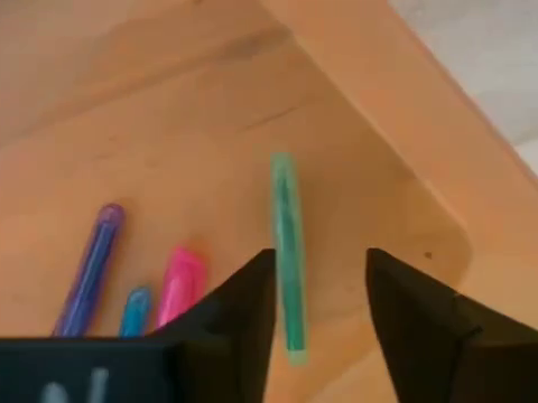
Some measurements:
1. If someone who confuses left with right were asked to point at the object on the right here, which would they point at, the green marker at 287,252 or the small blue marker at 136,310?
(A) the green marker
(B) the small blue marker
B
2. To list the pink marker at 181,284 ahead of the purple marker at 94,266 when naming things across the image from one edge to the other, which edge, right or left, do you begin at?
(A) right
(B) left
A
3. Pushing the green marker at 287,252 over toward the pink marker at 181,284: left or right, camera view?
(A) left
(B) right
A
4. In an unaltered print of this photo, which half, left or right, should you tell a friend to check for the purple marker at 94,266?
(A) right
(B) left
B
